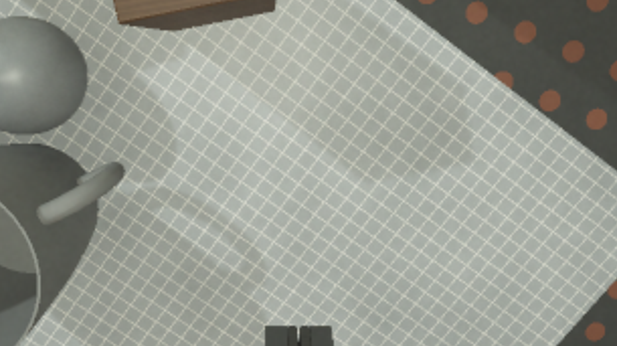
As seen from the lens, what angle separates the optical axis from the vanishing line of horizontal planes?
75°

